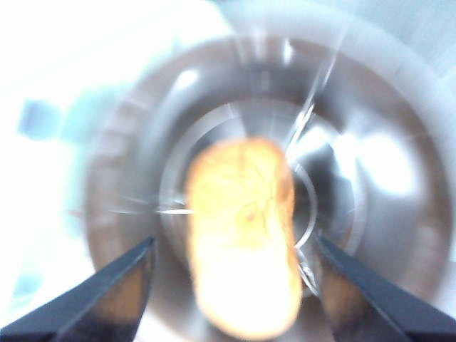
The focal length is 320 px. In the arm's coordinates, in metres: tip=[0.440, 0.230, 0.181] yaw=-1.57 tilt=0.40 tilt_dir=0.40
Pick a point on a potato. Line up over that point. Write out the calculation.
Potato: pixel (244, 236)
Going straight down, the gripper lands at: (239, 241)
Error right in the picture ≈ 0.002 m
Error up in the picture ≈ 0.002 m
Picture right, in the arm's axes = (cos(yaw), sin(yaw)) = (cos(-1.57), sin(-1.57)) = (0.001, -1.000)
Picture up, in the arm's axes = (-sin(yaw), cos(yaw)) = (1.000, 0.001)
Move = error right · picture right + error up · picture up = 0.002 · (0.001, -1.000) + 0.002 · (1.000, 0.001) = (0.002, -0.002) m
New position = tip + move = (0.440, 0.230) + (0.002, -0.002) = (0.442, 0.228) m
Distance to move = √(0.002² + (-0.002)²) = 0.003 m
Lined up already (within 0.02 m)? 0.003 < 0.02, so yes
